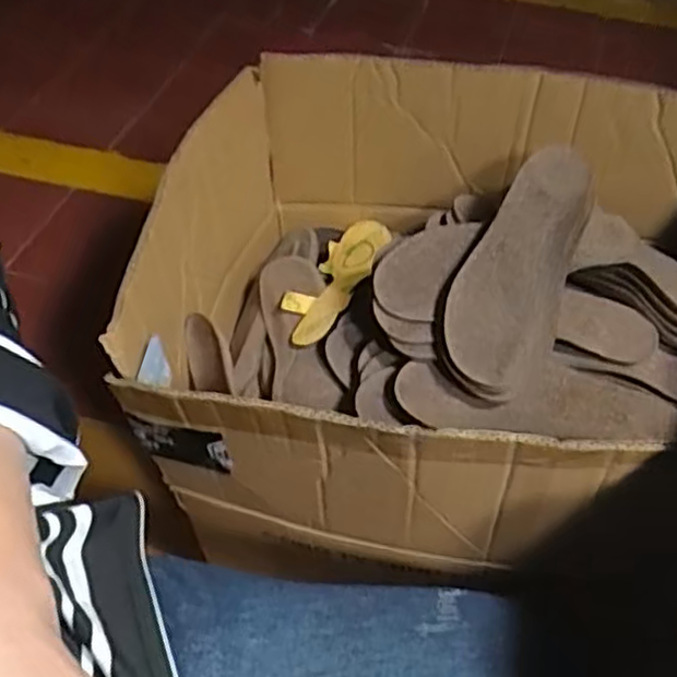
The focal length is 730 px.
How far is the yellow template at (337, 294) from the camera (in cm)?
76.7
